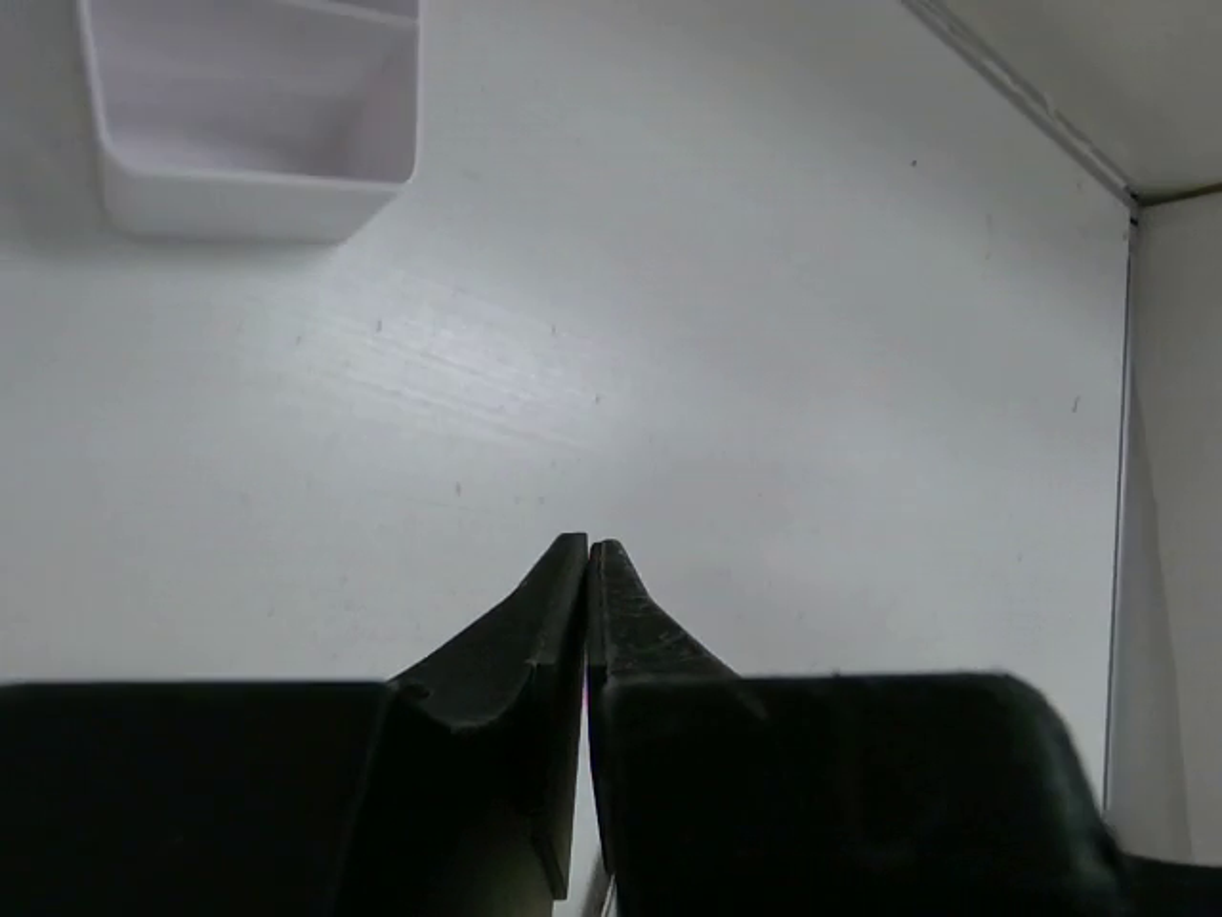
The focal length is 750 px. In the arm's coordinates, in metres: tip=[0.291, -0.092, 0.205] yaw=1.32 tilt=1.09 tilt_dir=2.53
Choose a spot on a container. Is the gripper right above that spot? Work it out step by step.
Container: pixel (256, 119)
Where the gripper would land: (334, 544)
Error right in the image ≈ -0.042 m
Error up in the image ≈ 0.160 m
Image right, in the arm's axes = (cos(yaw), sin(yaw)) = (cos(1.32), sin(1.32)) = (0.248, 0.969)
Image up, in the arm's axes = (-sin(yaw), cos(yaw)) = (-0.969, 0.248)
Move = error right × image right + error up × image up = -0.042 × (0.248, 0.969) + 0.160 × (-0.969, 0.248) = (-0.165, -0.001) m
Target = tip + move = (0.291, -0.092) + (-0.165, -0.001) = (0.126, -0.093) m
Length of the move = √((-0.165)² + (-0.001)²) = 0.165 m
Lined up (within 0.02 m)? 0.165 ≥ 0.02, so no
